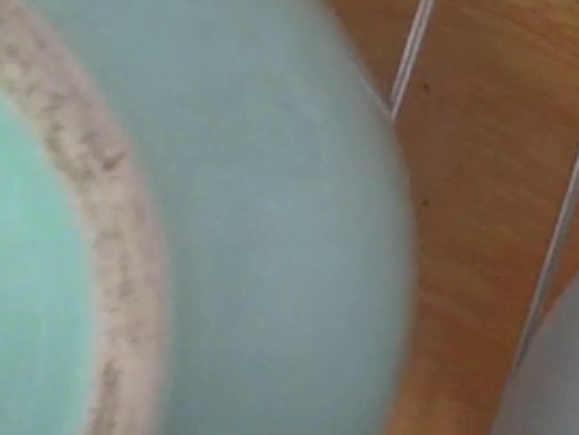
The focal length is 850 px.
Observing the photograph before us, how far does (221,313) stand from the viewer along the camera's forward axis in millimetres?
78

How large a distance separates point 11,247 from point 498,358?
0.313ft

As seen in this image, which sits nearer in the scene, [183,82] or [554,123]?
[183,82]

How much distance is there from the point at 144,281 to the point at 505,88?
3.73 inches

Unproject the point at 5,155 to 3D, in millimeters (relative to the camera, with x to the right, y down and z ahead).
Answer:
(-27, -6, 83)

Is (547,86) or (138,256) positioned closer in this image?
(138,256)

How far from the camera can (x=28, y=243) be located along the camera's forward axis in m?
0.08

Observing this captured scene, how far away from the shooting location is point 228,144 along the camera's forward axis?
9.1cm

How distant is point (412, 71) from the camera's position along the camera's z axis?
0.15 metres

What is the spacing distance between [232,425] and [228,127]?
0.03m

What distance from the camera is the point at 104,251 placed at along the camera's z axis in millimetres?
81

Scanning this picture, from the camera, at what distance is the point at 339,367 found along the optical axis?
0.08m

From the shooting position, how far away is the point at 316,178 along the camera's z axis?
92 millimetres

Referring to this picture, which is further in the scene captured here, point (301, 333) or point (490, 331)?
point (490, 331)

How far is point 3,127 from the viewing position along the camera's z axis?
82 mm

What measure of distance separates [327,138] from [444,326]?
2.63 inches

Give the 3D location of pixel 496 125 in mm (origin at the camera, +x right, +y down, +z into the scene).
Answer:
(38, -17, 152)

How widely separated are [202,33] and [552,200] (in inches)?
3.36

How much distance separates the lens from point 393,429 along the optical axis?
0.15 m

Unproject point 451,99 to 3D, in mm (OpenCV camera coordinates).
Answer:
(29, -21, 151)

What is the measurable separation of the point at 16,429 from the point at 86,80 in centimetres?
3.4
